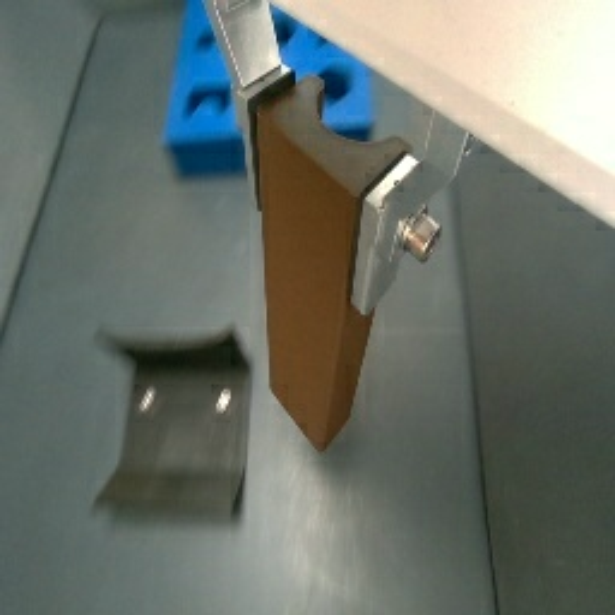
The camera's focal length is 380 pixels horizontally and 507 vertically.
Question: Seen from the camera, which is farther off, the point at (563, 486) or the point at (123, 231)?
Answer: the point at (123, 231)

Question: So how far is the point at (92, 361) from the point at (563, 486) in cm?
Answer: 42.6 centimetres

Question: depth check: the point at (392, 147) vs the point at (323, 373), which is farther
Answer: the point at (323, 373)

Question: What's farther from the viewpoint: the point at (92, 361) or the point at (424, 426)?
Answer: the point at (92, 361)

Question: What's the depth to the point at (215, 54) in cm?
Answer: 44.5 centimetres

